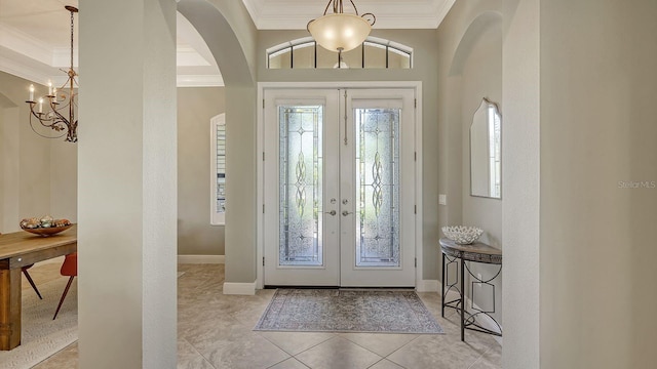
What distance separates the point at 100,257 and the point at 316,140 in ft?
9.24

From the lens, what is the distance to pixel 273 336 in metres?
2.80

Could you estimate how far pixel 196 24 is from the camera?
292cm

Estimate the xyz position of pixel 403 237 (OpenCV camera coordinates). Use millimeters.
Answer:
(924, 647, 3982)

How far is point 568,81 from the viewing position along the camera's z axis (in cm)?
152

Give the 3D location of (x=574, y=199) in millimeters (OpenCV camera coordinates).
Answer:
(1143, 69, 1513)

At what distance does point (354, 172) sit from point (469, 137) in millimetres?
1340

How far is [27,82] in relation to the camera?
16.1ft

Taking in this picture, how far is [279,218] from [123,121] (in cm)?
266

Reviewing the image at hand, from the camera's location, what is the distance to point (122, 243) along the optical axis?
149cm

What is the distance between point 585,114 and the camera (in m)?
1.51

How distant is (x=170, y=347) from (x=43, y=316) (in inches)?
99.0

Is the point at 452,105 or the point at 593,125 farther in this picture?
the point at 452,105

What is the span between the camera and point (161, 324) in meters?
1.66

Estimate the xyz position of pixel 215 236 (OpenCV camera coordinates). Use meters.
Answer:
(-1.85, 0.85, 5.32)

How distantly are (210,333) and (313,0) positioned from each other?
143 inches

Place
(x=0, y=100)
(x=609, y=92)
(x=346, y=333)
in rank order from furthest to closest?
1. (x=0, y=100)
2. (x=346, y=333)
3. (x=609, y=92)

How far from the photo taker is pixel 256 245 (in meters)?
3.97

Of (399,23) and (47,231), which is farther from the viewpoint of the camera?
(399,23)

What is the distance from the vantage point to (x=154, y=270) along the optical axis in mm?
1592

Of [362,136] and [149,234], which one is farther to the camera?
[362,136]

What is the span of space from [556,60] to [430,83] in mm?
2499

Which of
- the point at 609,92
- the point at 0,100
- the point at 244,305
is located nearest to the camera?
the point at 609,92
